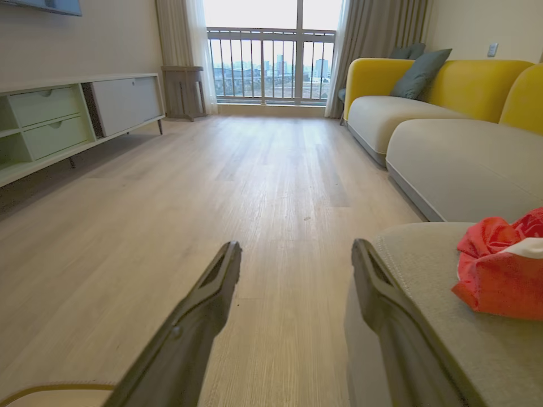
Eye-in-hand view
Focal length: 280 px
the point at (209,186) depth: 1.57m
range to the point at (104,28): 2.32m
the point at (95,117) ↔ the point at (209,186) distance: 0.85m
